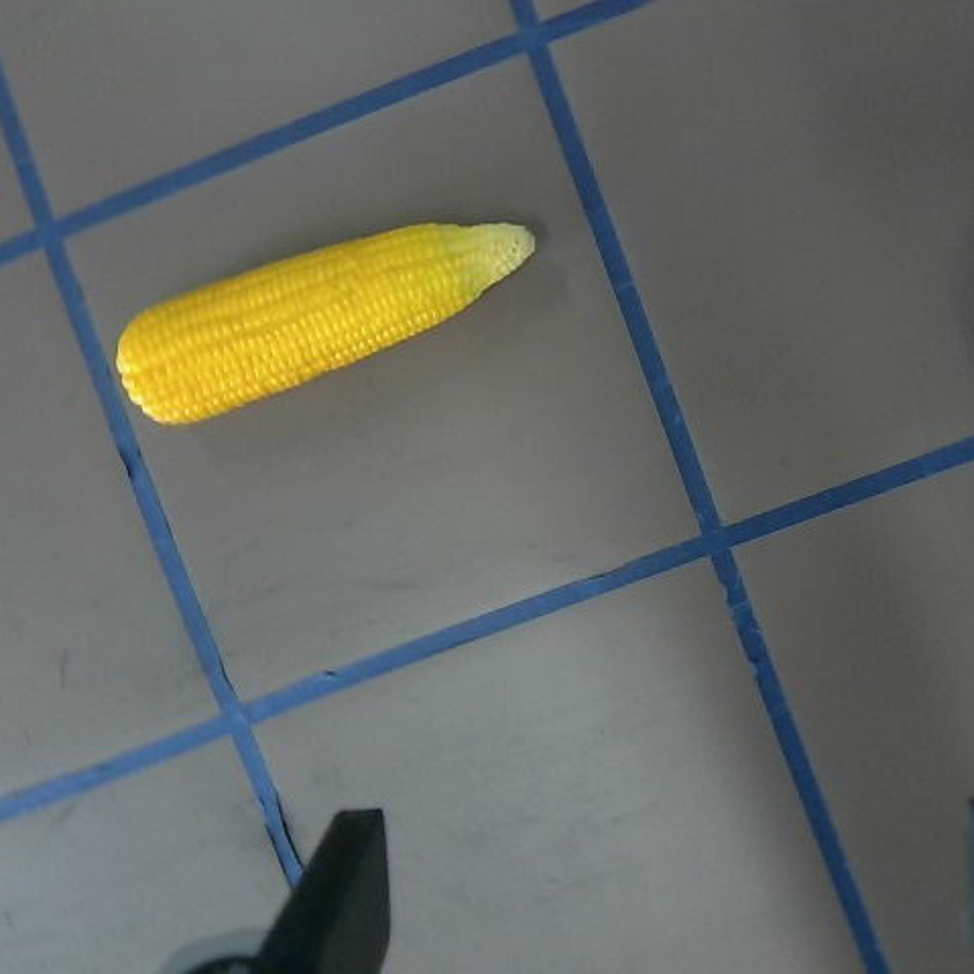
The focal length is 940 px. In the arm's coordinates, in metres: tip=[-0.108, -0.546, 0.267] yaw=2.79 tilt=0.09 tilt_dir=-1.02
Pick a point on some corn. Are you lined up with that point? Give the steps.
Corn: at (316, 324)
Going straight down, the gripper lands at: (663, 586)
Gap right in the picture ≈ -0.142 m
Gap up in the picture ≈ 0.115 m
Picture right, in the arm's axes = (cos(yaw), sin(yaw)) = (cos(2.79), sin(2.79)) = (-0.939, 0.344)
Picture up, in the arm's axes = (-sin(yaw), cos(yaw)) = (-0.344, -0.939)
Move = gap right × picture right + gap up × picture up = -0.142 × (-0.939, 0.344) + 0.115 × (-0.344, -0.939) = (0.094, -0.157) m
New position = tip + move = (-0.108, -0.546) + (0.094, -0.157) = (-0.014, -0.703) m
Distance to move = √(0.094² + (-0.157)²) = 0.183 m
Lined up (within 0.02 m)? 0.183 ≥ 0.02, so no
